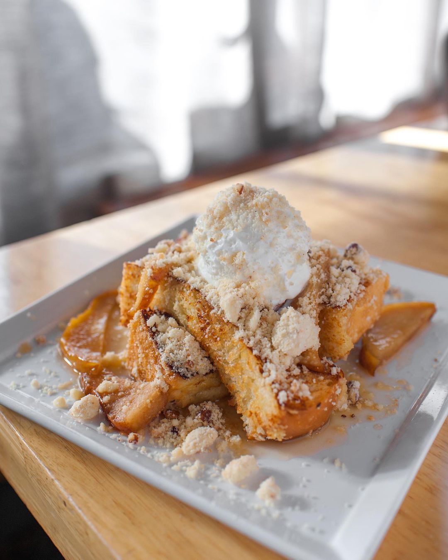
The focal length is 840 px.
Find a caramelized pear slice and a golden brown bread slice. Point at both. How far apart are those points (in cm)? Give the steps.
Caramelized pear slice: pixel (124, 397), depth ≈ 43.2 cm
Golden brown bread slice: pixel (252, 371), depth ≈ 41.7 cm
Gap across the image ≈ 6.7 cm
Depth gap = 43.2 − 41.7 = 1.5 cm
Straight-line distance = √(gap across the image² + depth gap²) = √(6.7² + 1.5²) = 6.9 cm
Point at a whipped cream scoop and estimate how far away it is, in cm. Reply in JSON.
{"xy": [254, 242], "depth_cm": 43.5}
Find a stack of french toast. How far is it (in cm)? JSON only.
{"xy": [234, 342], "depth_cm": 42.6}
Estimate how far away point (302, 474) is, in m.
0.391
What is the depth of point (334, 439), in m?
0.411
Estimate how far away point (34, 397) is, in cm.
43.5
